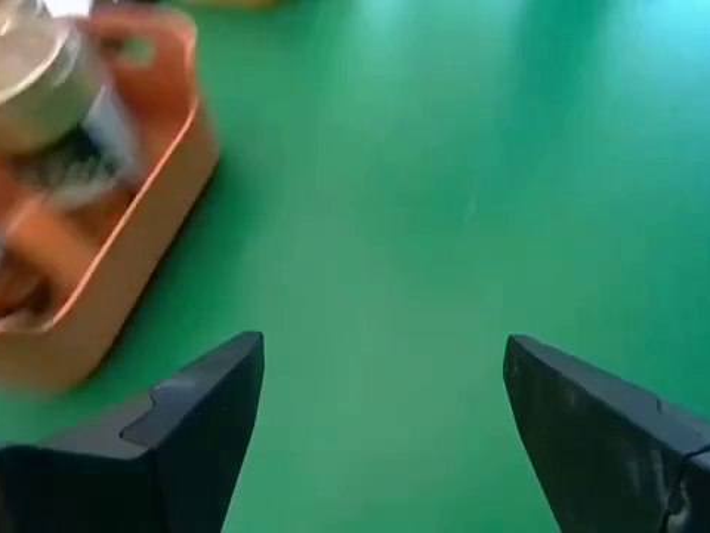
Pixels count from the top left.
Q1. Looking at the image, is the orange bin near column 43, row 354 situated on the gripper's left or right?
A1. left

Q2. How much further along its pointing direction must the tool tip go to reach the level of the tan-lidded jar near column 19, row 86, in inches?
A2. 3.7 in

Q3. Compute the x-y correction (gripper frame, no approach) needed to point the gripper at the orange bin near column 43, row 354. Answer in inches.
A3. 5.5 in to the left, then 1.9 in down

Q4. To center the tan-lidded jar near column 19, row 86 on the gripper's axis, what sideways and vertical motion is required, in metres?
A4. 0.132 m to the left, then 0.060 m up

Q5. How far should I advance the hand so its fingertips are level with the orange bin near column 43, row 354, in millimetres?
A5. 83 mm

